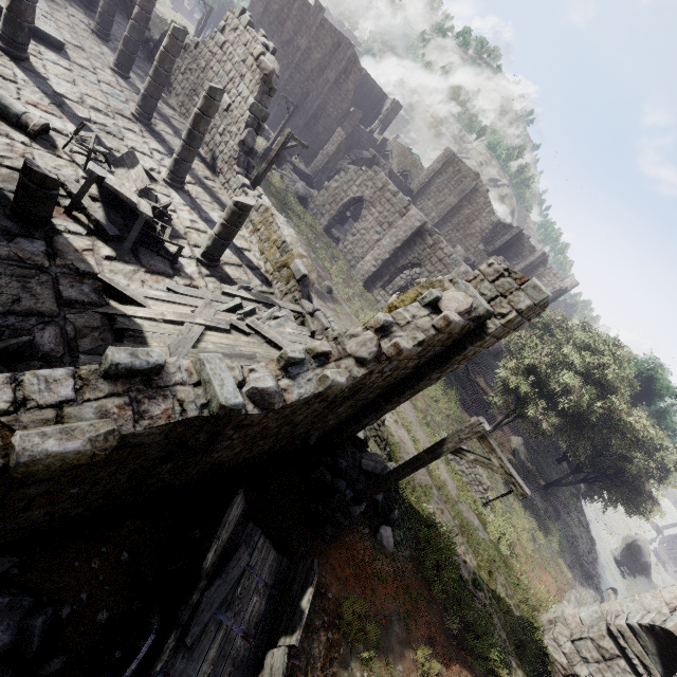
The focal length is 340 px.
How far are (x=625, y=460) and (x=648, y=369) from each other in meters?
13.7

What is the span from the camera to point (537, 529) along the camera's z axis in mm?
17938

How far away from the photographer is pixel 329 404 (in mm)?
6477

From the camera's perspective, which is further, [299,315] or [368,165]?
[368,165]

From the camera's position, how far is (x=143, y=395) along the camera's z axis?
143 inches

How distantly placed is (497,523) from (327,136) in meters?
45.2

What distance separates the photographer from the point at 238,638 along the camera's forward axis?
499 centimetres

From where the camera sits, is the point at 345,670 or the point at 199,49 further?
the point at 199,49

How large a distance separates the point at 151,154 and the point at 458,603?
17.1 meters

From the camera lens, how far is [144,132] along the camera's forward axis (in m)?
12.0

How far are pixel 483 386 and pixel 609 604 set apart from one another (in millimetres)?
22494

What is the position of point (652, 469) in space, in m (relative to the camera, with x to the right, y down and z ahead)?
(18.01, 7.50, 19.44)

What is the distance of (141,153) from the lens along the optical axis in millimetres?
11023

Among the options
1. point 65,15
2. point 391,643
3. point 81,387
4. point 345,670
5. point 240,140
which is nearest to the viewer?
point 81,387

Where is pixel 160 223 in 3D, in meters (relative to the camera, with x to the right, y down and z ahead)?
(-4.47, -2.88, 8.49)

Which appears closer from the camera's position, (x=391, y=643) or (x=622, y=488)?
(x=391, y=643)

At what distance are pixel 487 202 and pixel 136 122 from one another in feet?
118

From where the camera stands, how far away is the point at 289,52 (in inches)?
1455

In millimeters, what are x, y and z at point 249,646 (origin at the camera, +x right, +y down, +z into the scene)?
(-1327, 4576, 5023)

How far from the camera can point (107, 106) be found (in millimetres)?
11422

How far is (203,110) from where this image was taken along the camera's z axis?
978cm

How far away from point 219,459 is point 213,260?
5866 mm

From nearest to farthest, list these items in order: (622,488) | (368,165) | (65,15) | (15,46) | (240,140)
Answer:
1. (15,46)
2. (240,140)
3. (65,15)
4. (622,488)
5. (368,165)
